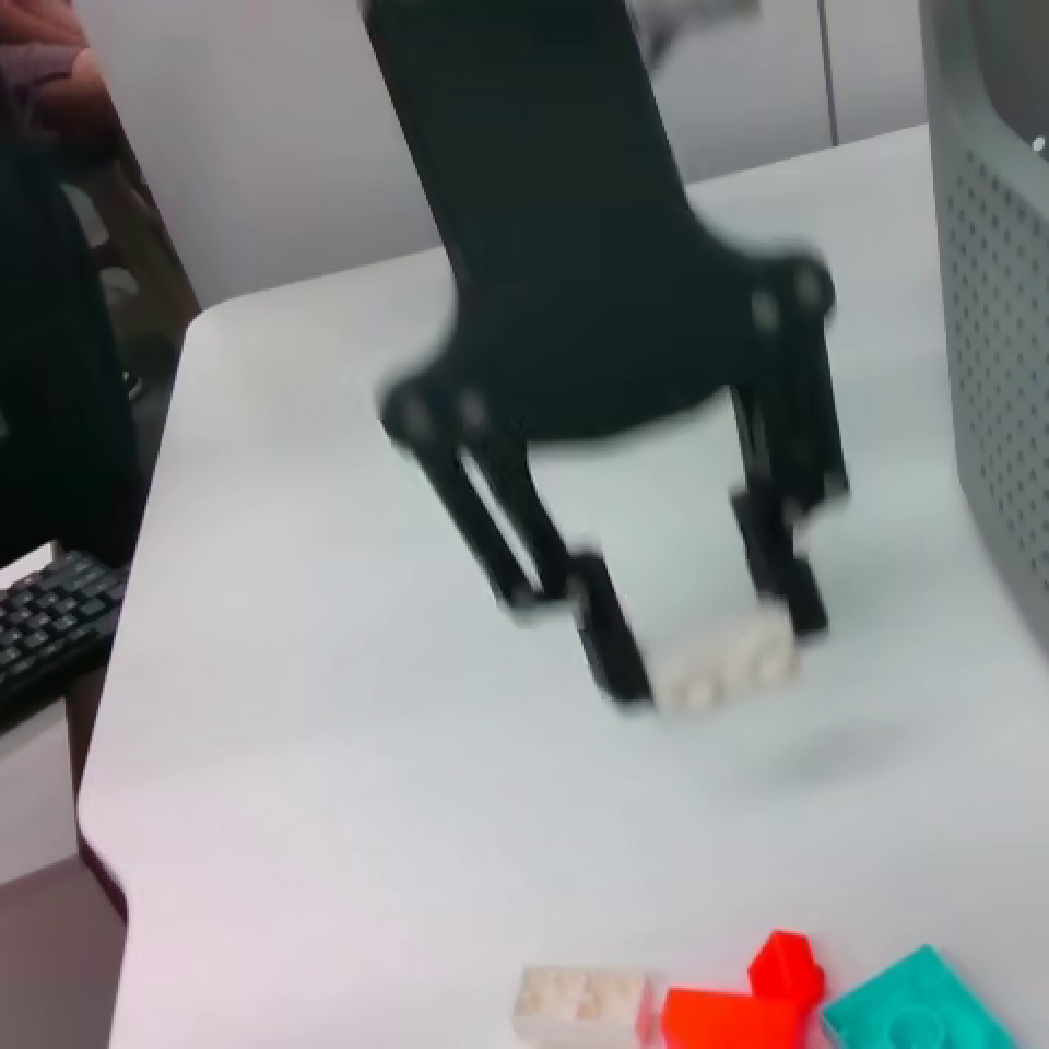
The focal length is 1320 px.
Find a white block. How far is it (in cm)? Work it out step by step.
Pixel: (567, 1006)
Endpoints: (516, 1007), (650, 1007)
Size in pixels = 650 - 516 = 134 px
Physical size ≈ 3.2 cm
Depth = focal length * physical size / size in pixels = 1320 * 3.2 / 134 = 31.5 cm
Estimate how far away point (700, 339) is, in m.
0.26
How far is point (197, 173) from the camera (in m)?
0.73
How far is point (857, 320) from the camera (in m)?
0.57
